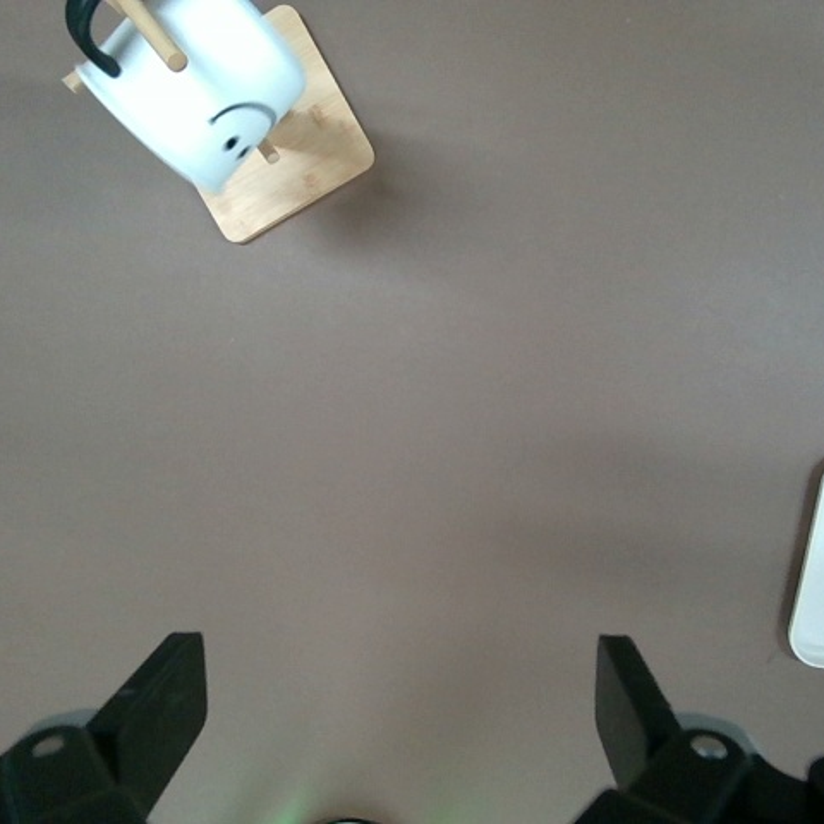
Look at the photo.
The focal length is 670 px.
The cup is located 29.6 cm from the end effector's fingertips.
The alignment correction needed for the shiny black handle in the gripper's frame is 15.3 cm left and 21.8 cm up.
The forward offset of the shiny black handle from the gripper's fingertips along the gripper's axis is 16.8 cm.
